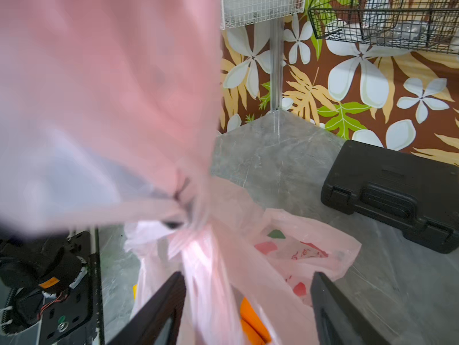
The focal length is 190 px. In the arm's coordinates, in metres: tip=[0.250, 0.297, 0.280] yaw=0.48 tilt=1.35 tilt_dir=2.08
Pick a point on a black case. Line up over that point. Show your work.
Black case: at (405, 189)
Going straight down, the gripper lands at: (255, 316)
Offset right in the image ≈ 0.288 m
Offset up in the image ≈ 0.232 m
Image right, in the arm's axes = (cos(yaw), sin(yaw)) = (cos(0.48), sin(0.48)) = (0.887, 0.462)
Image up, in the arm's axes = (-sin(yaw), cos(yaw)) = (-0.462, 0.887)
Move = offset right × image right + offset up × image up = 0.288 × (0.887, 0.462) + 0.232 × (-0.462, 0.887) = (0.148, 0.339) m
Goal = tip + move = (0.250, 0.297) + (0.148, 0.339) = (0.398, 0.636) m
Length of the move = √(0.148² + 0.339²) = 0.370 m
Lined up before moving (within 0.02 m)? 0.370 ≥ 0.02, so no
